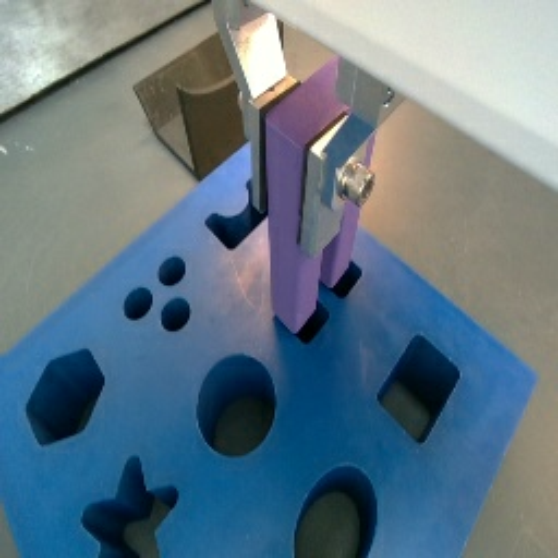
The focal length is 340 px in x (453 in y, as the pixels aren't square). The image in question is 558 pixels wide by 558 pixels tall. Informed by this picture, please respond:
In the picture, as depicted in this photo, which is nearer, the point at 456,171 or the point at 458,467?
the point at 458,467

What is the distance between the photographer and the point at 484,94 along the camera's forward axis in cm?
6.3

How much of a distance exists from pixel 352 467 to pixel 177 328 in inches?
4.87

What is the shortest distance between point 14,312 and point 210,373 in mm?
194

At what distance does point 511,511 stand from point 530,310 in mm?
118

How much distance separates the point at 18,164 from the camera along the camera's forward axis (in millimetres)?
360

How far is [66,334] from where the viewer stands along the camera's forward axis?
208 mm

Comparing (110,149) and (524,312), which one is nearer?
(524,312)

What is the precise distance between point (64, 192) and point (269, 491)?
0.305m

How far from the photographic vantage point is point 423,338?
0.198 metres

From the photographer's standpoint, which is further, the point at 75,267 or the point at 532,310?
the point at 75,267

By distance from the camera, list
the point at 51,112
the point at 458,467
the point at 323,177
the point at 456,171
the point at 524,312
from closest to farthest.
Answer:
the point at 323,177, the point at 458,467, the point at 524,312, the point at 456,171, the point at 51,112

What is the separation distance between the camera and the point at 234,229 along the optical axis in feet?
0.833

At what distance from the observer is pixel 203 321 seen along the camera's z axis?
0.682 feet

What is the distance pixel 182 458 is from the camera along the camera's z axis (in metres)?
0.173

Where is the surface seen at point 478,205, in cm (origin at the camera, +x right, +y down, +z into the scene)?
(18.7, -5.1, 30.7)

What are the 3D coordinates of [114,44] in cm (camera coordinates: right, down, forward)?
(-20.8, -23.4, 44.5)

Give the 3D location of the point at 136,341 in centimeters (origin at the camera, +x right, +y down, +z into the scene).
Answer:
(-8.2, 2.7, 20.4)

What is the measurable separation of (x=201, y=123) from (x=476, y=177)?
26.0 cm

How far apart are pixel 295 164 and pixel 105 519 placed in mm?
167

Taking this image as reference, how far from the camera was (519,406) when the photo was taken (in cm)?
17.8

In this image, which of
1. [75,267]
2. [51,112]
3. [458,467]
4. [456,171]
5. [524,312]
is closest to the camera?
[458,467]

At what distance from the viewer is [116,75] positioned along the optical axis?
1.414 feet
